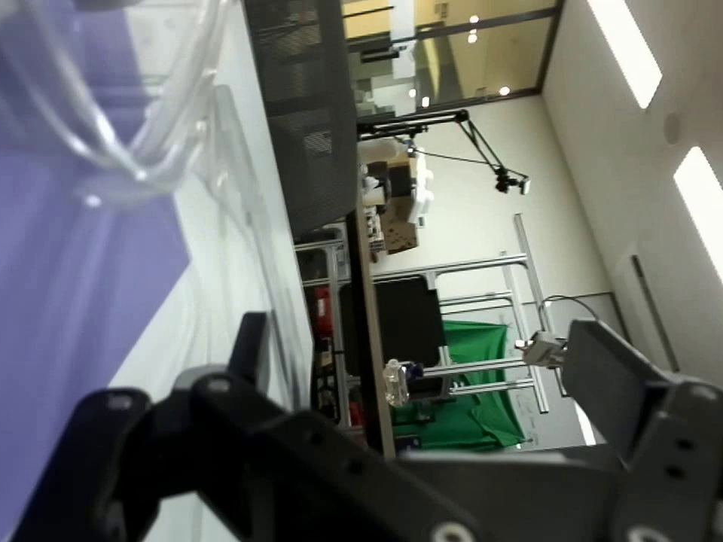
The depth of pixel (x=652, y=146) exceeds that of pixel (x=83, y=259) by 4.03 m.
Relative to the camera, pixel (x=443, y=192) sits at a depth of 5.48 m.
The range from the camera to pixel (x=373, y=178) is 2.27 m.
The distance between the lens and pixel (x=628, y=284) is 4.80 m.
